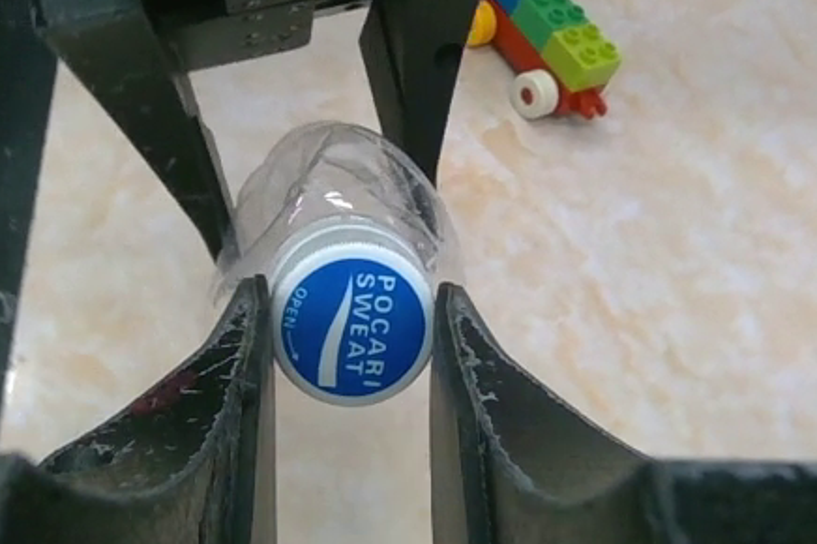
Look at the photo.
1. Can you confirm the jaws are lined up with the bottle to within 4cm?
Yes.
